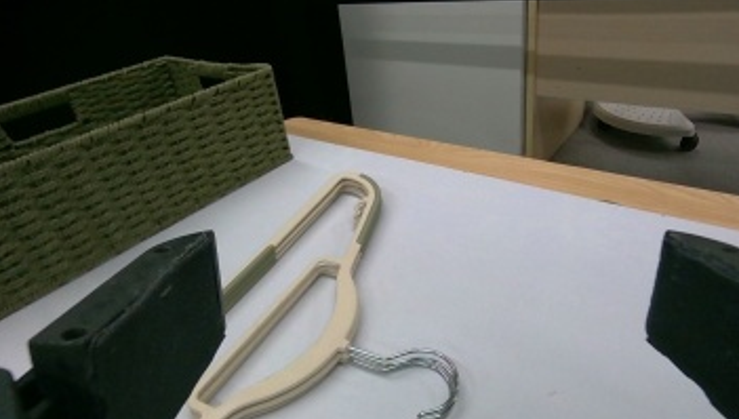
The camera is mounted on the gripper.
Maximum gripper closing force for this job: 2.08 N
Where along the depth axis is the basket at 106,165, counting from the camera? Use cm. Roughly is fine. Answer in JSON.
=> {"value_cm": 44}
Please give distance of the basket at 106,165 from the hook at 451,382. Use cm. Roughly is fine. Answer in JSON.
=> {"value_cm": 37}
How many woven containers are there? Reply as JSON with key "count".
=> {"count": 1}
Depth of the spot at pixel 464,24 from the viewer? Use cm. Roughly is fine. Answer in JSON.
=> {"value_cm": 150}
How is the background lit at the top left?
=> Very dark, nearly black
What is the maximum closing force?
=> The maximum gripper closing force is 2.08 N.
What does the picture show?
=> Cream clothes hangers with metal hooks lie on a white-topped table beside a green woven basket, with dark gripper fingers in the foreground.
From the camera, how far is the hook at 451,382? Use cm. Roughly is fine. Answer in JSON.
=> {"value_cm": 28}
